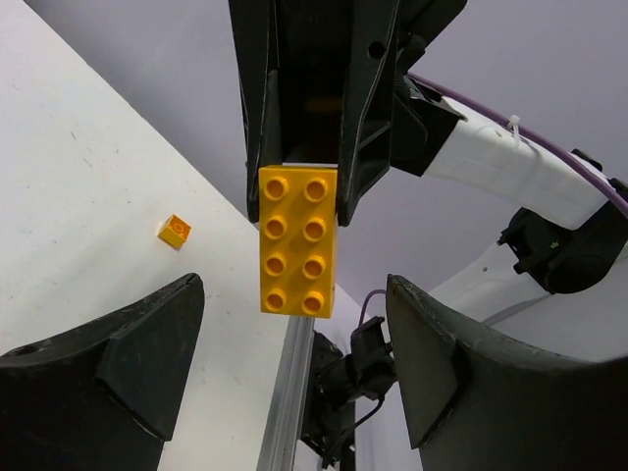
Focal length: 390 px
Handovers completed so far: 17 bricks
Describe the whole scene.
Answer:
A black gripper on a white and black robot arm reaches in from above, holding an orange toy brick. Two dark gripper fingers at the bottom of the view point toward it. A smaller orange piece lies on a white surface to the left, against a plain pale background.
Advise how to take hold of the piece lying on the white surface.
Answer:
Pinch it gently by opposite sides.
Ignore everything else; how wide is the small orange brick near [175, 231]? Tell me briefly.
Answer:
I'd say 0.037 meters.
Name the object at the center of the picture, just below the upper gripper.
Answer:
It is an orange toy building brick with two columns of round studs.
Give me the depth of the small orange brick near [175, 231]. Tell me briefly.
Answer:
It's roughly 0.511 meters from the lens.
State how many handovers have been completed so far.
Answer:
So far, 17 bricks have been handed over.
